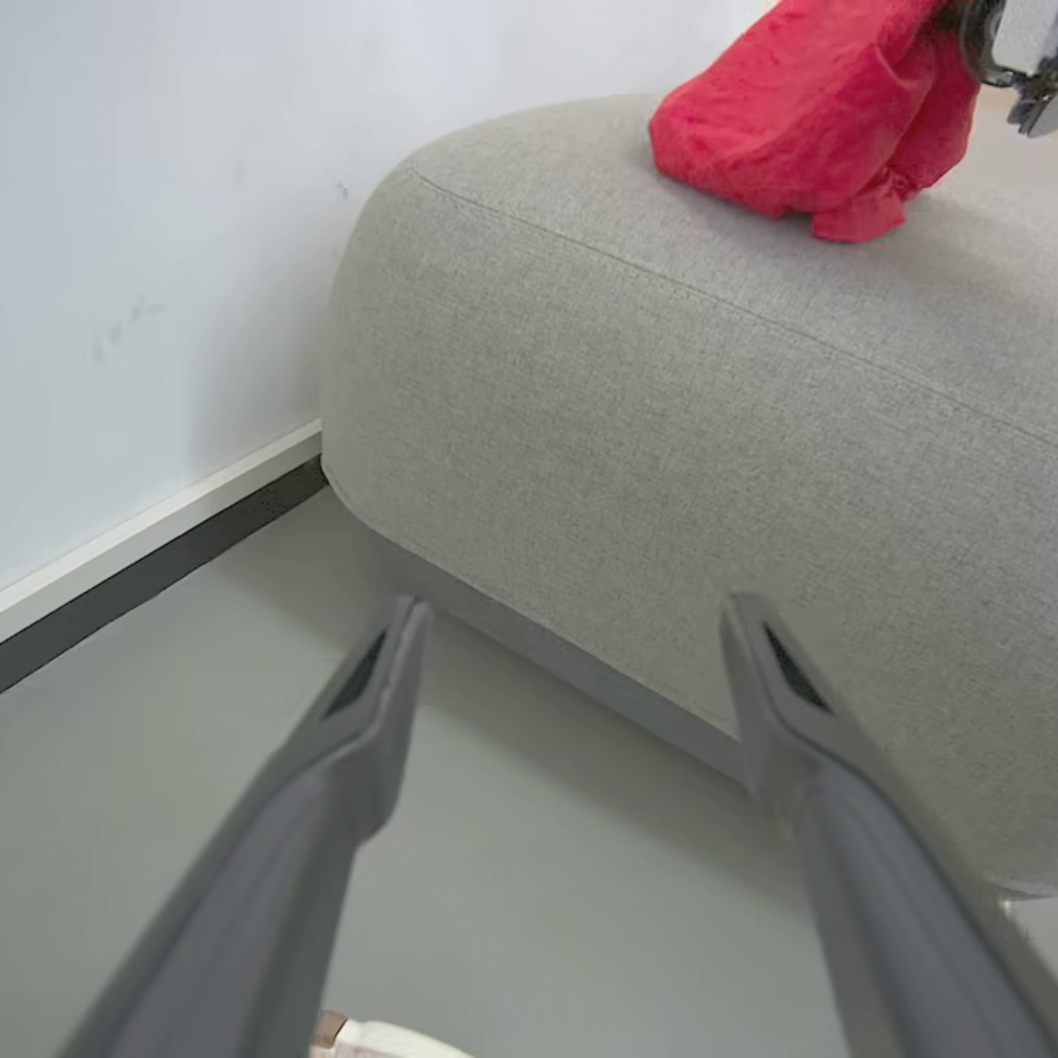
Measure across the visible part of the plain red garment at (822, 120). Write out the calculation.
Real size ≈ 15.2 cm
Edge pixels: (651, 120), (972, 120)
Size in the image = 972 - 651 = 321 px
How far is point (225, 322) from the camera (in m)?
0.48
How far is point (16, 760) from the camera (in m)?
0.42
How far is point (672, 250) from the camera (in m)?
0.34
